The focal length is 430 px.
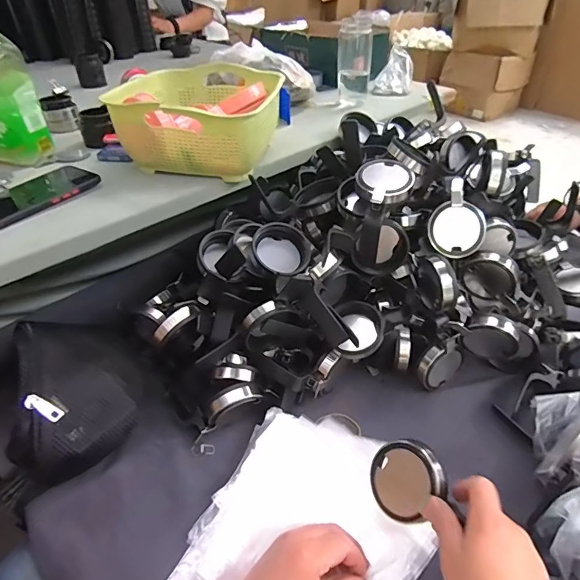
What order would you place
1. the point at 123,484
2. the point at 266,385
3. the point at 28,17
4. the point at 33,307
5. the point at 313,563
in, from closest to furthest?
the point at 313,563
the point at 123,484
the point at 266,385
the point at 33,307
the point at 28,17

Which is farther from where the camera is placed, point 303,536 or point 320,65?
point 320,65

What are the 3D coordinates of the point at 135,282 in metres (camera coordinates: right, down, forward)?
(-0.276, -0.013, 0.782)

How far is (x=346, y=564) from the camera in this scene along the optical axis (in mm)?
365

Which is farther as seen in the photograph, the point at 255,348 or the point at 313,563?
the point at 255,348

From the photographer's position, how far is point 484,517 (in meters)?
0.316

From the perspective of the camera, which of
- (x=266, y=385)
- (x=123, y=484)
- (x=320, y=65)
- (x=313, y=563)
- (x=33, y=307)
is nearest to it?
(x=313, y=563)

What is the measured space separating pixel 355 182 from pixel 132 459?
1.352 ft

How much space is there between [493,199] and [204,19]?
1886 mm

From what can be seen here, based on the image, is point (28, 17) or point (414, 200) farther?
point (28, 17)

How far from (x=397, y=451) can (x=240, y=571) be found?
0.589 ft

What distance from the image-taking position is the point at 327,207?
55.3 centimetres

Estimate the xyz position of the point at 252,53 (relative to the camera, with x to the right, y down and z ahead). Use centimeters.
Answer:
(-7.2, -46.2, 83.2)

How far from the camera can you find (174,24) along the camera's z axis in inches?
73.51

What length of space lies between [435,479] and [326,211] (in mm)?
334

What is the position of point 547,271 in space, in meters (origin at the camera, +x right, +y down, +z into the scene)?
(0.351, -0.025, 0.567)

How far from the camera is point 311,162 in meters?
0.718

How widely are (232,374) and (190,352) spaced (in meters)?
0.071

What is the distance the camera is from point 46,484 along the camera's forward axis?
0.463 m

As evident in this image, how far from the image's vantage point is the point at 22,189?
682 mm

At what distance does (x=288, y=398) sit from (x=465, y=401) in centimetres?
22.6

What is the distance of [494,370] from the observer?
56.9 cm

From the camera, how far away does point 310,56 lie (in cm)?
102.1
